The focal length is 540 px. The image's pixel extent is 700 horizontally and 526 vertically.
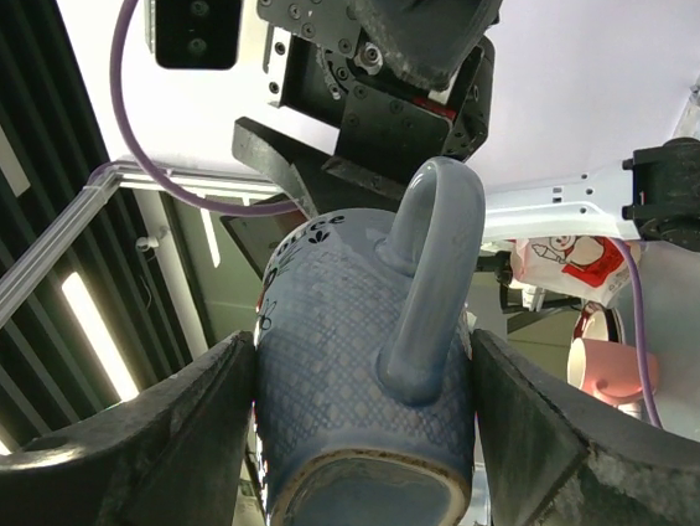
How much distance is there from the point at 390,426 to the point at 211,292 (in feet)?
11.33

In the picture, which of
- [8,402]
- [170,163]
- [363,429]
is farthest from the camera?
[8,402]

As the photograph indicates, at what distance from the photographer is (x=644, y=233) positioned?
47.0 centimetres

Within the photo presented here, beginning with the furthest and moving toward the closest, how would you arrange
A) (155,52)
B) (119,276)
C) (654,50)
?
(119,276) → (654,50) → (155,52)

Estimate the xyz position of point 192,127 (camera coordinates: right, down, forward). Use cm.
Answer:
(-26.0, -22.4, 89.6)

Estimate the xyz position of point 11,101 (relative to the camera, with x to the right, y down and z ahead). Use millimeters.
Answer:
(-1508, -722, 2426)

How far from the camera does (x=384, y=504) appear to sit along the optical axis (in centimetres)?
11.9

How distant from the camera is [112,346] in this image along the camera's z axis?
320.1 cm

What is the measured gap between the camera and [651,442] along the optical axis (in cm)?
6.6

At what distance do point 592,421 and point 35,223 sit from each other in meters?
3.11

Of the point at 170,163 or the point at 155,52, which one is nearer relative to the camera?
the point at 155,52

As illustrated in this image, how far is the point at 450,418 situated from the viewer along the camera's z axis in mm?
119

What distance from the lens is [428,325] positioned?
11.6 centimetres

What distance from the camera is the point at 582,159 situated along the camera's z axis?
0.81 m

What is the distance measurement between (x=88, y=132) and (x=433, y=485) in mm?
3111

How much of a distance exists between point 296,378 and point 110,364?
135.93 inches

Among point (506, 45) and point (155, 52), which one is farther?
point (506, 45)

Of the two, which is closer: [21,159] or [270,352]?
[270,352]

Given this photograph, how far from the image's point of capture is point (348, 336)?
12.8 centimetres

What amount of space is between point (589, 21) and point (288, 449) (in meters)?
0.74

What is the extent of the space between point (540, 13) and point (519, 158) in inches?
8.70

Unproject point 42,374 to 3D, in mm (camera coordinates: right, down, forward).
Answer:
(-1628, 589, 2871)

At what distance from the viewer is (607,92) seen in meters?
0.74
